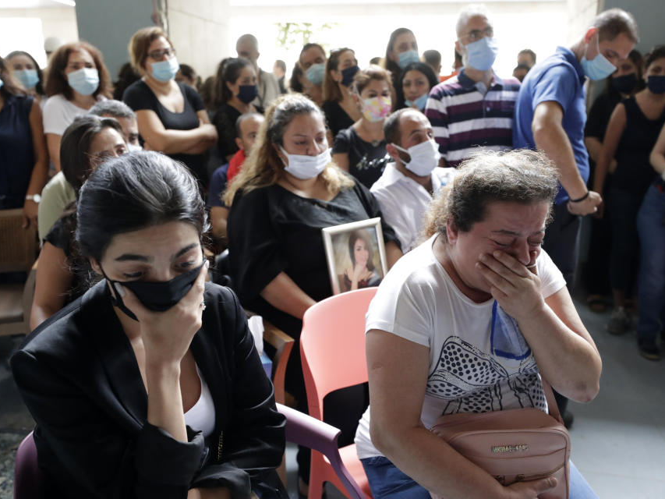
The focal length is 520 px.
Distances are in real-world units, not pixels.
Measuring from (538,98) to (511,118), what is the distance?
400 mm

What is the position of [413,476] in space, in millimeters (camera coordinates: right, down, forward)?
(190, 533, 1220)

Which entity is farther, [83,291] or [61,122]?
[61,122]

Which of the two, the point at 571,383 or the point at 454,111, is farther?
the point at 454,111

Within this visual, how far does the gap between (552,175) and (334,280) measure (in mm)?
1044

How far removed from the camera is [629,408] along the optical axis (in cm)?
281

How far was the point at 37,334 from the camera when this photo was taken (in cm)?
111

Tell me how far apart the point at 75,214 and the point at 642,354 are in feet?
11.1

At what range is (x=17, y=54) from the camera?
4.20 metres

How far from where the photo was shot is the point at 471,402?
4.39 ft

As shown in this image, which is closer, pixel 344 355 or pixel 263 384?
pixel 263 384

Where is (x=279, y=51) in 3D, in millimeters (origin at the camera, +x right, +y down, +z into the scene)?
(-877, -3271, 8626)

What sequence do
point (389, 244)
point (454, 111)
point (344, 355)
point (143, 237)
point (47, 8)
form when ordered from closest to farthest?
point (143, 237)
point (344, 355)
point (389, 244)
point (454, 111)
point (47, 8)

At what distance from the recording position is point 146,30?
11.2 feet

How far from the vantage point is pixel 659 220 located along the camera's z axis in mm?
3372

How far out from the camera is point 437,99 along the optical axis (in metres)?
2.94

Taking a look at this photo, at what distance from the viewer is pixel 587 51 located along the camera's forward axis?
257cm

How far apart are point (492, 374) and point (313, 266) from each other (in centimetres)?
108

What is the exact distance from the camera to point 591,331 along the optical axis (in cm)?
371

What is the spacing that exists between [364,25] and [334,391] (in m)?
8.42

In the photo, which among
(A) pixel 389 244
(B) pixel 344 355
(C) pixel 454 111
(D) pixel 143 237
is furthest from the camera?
(C) pixel 454 111

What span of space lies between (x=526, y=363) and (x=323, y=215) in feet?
3.84

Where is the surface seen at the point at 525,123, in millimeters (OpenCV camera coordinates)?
(999, -653, 2691)
